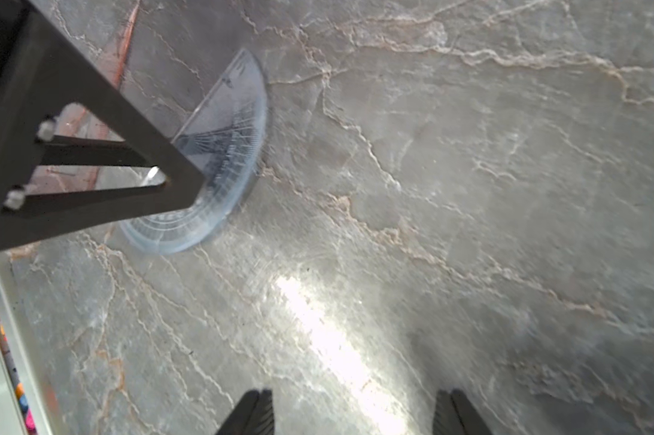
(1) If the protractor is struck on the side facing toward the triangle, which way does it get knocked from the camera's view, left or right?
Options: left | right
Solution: right
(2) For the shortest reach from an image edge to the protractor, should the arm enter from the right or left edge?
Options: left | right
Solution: left
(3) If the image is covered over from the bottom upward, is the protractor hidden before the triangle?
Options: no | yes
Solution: yes
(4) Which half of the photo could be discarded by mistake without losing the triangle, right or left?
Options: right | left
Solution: right
